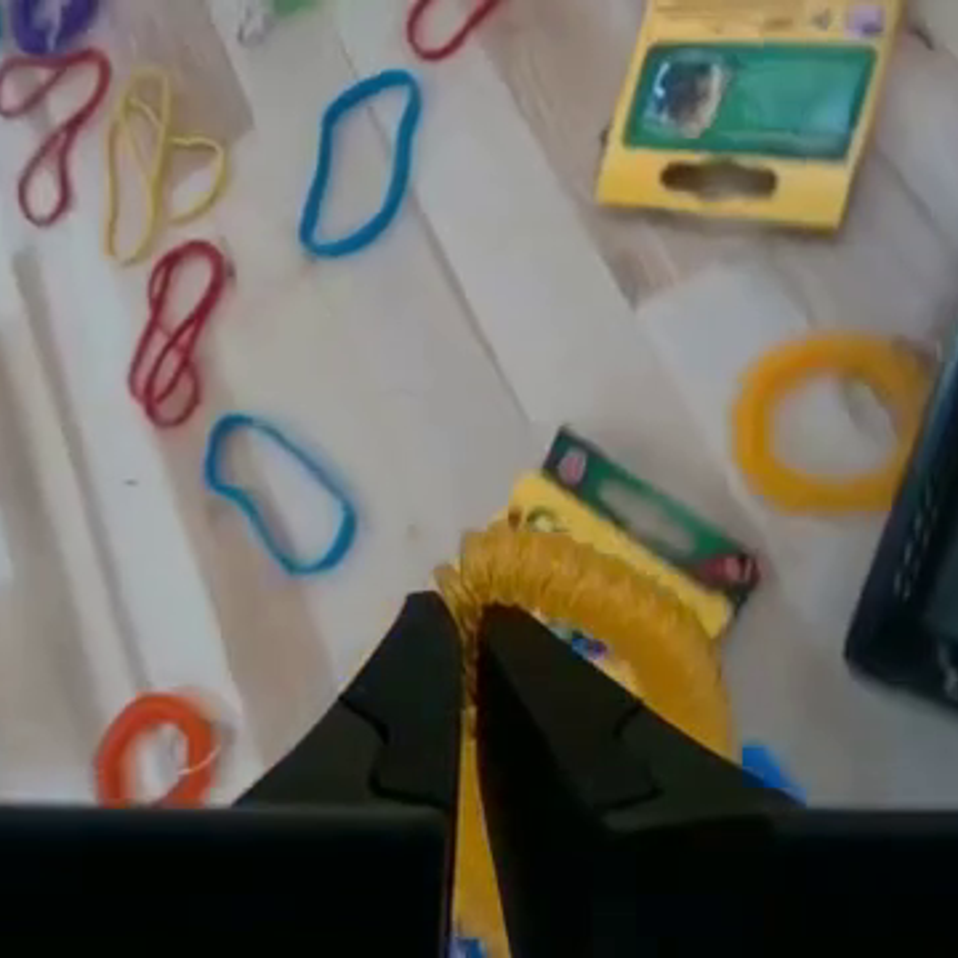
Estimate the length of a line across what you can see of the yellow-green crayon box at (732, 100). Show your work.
True size ≈ 6.9 cm
Edges: (624, 88), (873, 116)
Apparent size = √((873 - 624)² + (116 - 88)²) = 251 px
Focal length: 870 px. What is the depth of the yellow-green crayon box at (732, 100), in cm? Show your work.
Depth = focal length × true size / apparent size = 870 × 6.9 / 251 = 23.9 cm
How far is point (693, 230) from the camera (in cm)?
25.9
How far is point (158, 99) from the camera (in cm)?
36.4
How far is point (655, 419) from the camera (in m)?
0.256
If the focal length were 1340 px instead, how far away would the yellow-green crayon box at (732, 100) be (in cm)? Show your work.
Depth = focal length × true size / apparent size = 1340 × 6.9 / 251 = 36.8 cm
